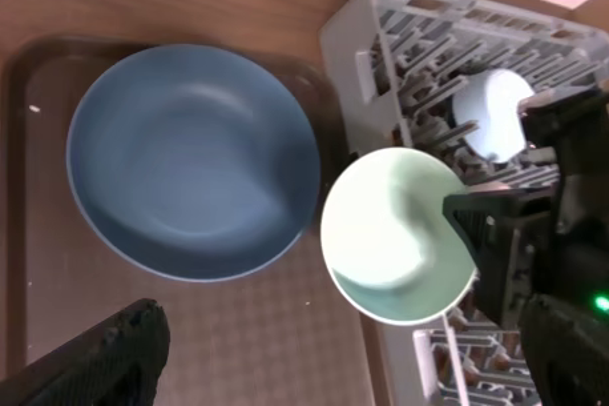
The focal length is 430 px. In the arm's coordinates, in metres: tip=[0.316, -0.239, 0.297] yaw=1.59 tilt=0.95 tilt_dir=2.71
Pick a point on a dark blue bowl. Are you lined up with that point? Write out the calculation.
Dark blue bowl: at (194, 159)
Going straight down, the gripper lands at: (136, 325)
Error right in the image ≈ 0.025 m
Error up in the image ≈ 0.144 m
Image right, in the arm's axes = (cos(yaw), sin(yaw)) = (cos(1.59), sin(1.59)) = (-0.019, 1.000)
Image up, in the arm's axes = (-sin(yaw), cos(yaw)) = (-1.000, -0.019)
Move = error right * image right + error up * image up = 0.025 * (-0.019, 1.000) + 0.144 * (-1.000, -0.019) = (-0.144, 0.022) m
Target = tip + move = (0.316, -0.239) + (-0.144, 0.022) = (0.172, -0.217) m
Distance to move = sqrt((-0.144)^2 + 0.022^2) = 0.146 m
Lined up (within 0.02 m)? 0.146 >= 0.02, so no
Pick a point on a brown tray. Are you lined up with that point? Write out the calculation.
Brown tray: at (267, 337)
Going straight down, the gripper lands at: (136, 325)
Error right in the image ≈ 0.109 m
Error up in the image ≈ -0.007 m
Image right, in the arm's axes = (cos(yaw), sin(yaw)) = (cos(1.59), sin(1.59)) = (-0.019, 1.000)
Image up, in the arm's axes = (-sin(yaw), cos(yaw)) = (-1.000, -0.019)
Move = error right * image right + error up * image up = 0.109 * (-0.019, 1.000) + (-0.007) * (-1.000, -0.019) = (0.005, 0.109) m
Target = tip + move = (0.316, -0.239) + (0.005, 0.109) = (0.321, -0.130) m
Distance to move = sqrt(0.005^2 + 0.109^2) = 0.109 m
Lined up (within 0.02 m)? 0.109 >= 0.02, so no
